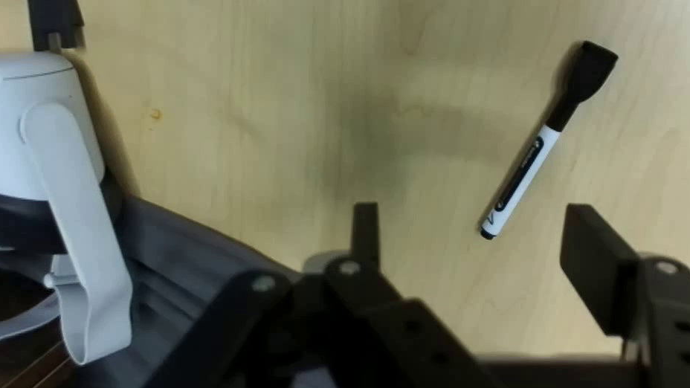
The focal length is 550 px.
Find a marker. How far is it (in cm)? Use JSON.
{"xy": [535, 157], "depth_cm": 31.3}
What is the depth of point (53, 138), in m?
0.30
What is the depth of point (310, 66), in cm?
33.5
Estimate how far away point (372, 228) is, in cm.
14.6
